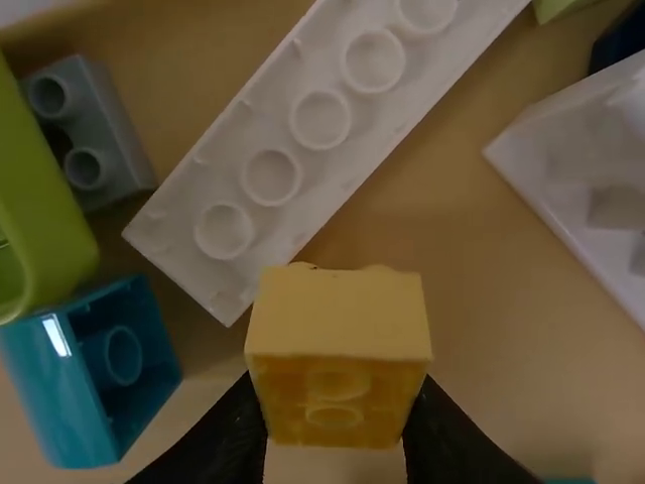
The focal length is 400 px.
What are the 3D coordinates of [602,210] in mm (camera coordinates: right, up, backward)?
(62, 8, -89)

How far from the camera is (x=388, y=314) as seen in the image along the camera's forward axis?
6.8 cm

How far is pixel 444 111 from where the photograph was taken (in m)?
0.094

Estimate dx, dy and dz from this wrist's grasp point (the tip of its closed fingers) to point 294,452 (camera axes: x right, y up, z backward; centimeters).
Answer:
(-1.1, -2.3, -1.5)

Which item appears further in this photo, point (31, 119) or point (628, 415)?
point (628, 415)

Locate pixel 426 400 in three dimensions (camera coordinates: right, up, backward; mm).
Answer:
(18, -29, -73)

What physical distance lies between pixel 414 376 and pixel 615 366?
72 millimetres

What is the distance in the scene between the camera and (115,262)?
101mm

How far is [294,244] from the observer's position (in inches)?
3.46

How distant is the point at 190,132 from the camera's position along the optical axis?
95 millimetres

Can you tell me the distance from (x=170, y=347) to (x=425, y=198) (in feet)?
0.242

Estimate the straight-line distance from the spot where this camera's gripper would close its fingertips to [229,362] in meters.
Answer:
0.030

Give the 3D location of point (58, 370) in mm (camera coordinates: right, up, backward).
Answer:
(-50, -23, -71)

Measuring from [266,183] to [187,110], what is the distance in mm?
29

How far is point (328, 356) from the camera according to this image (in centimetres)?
6.4

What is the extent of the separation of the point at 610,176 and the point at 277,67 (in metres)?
0.069

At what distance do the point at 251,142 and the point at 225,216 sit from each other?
0.017m

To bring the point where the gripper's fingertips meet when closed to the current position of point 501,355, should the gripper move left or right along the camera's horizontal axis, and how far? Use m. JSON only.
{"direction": "right", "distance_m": 0.045}

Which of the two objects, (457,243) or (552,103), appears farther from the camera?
(457,243)

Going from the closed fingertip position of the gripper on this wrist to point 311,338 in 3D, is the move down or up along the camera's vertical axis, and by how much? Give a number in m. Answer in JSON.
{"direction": "up", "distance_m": 0.019}

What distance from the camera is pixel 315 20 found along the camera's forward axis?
3.22 inches

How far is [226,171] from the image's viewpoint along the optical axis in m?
0.086

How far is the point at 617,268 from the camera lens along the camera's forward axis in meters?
0.096

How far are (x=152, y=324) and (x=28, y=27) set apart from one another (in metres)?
0.071
